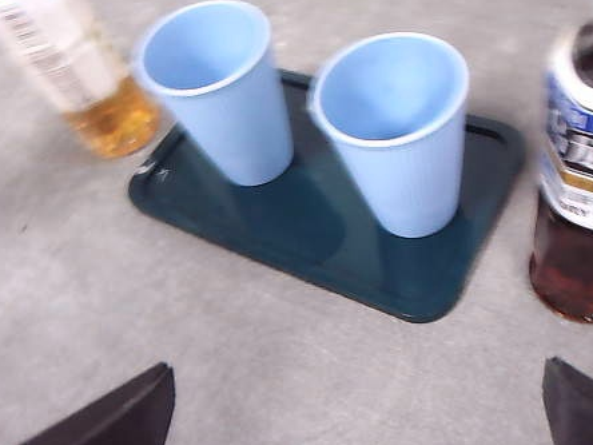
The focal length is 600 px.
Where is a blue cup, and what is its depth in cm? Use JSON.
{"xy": [206, 58], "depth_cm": 41.0}
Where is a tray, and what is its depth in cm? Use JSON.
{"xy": [303, 223], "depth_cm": 41.5}
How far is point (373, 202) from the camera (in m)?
0.36
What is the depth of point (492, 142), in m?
0.42
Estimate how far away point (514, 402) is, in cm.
33.0
